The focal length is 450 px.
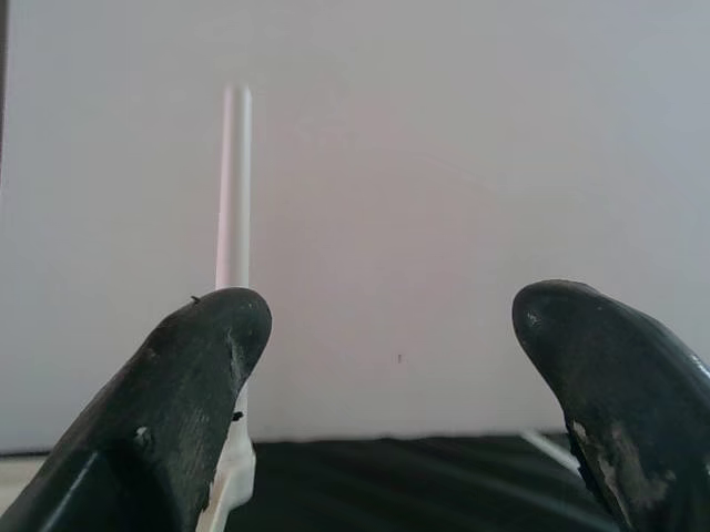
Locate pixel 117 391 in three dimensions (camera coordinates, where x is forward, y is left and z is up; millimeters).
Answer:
(60, 32, -18)

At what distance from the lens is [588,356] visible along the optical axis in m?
0.077

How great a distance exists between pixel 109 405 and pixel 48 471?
10 millimetres

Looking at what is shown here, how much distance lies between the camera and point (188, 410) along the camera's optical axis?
0.213 ft

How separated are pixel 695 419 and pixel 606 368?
0.049ft

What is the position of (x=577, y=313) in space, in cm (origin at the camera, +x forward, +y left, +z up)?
(8.0, -4.0, -0.9)

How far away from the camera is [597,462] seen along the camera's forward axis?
72 mm

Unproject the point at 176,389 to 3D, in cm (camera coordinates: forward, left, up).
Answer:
(6.3, 2.5, -1.8)

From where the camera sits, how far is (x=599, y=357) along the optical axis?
0.244 feet

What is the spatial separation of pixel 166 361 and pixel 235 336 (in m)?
0.018

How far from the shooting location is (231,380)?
0.260 feet

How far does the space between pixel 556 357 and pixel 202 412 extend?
0.210ft

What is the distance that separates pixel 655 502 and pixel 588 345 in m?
0.024

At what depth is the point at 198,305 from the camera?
0.261 ft

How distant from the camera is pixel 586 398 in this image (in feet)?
0.252

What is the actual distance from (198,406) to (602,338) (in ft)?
0.216

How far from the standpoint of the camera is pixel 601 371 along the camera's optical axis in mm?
74

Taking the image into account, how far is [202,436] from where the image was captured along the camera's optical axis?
0.225 ft
